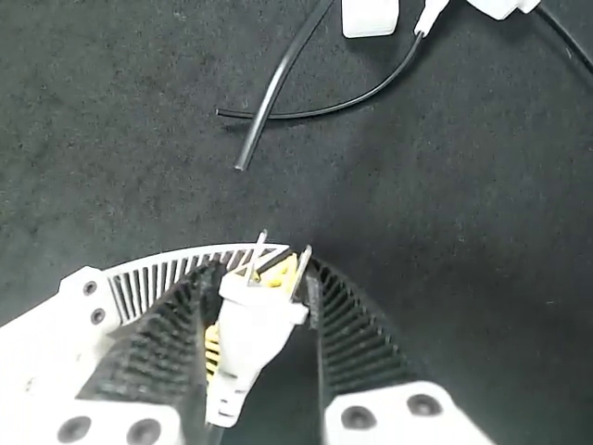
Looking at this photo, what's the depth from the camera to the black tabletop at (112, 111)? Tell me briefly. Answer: 24.4cm or so.
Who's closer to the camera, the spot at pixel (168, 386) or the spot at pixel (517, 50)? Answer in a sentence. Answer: The spot at pixel (168, 386) is closest.
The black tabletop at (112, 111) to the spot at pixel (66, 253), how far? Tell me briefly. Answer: 8.6cm or so.
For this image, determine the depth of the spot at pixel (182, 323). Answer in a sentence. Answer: That's 10.1cm.
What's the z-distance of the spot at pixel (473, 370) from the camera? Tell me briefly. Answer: Roughly 22.5cm from the viewpoint.
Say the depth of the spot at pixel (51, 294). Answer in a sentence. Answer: The camera is 24.1cm from the spot at pixel (51, 294).
